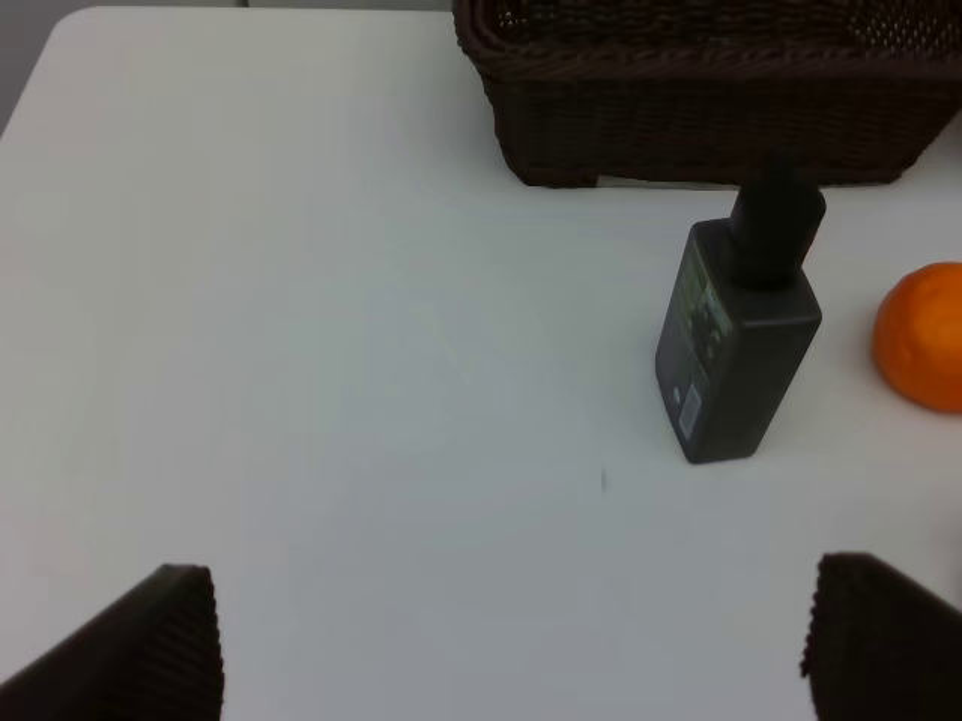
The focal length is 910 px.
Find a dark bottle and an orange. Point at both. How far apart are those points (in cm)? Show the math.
Dark bottle: at (743, 319), depth ≈ 35.7 cm
Orange: at (917, 346), depth ≈ 43.7 cm
Gap in the image plane ≈ 10.5 cm
Depth gap = 43.7 - 35.7 = 8.0 cm
Straight-line distance = sqrt(gap in the image plane^2 + depth gap^2) = sqrt(10.5^2 + 8.0^2) = 13.2 cm
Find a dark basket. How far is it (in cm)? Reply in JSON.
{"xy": [666, 90], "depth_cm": 47.5}
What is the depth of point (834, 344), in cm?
48.6
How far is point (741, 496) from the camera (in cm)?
42.5
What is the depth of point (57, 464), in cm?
42.9
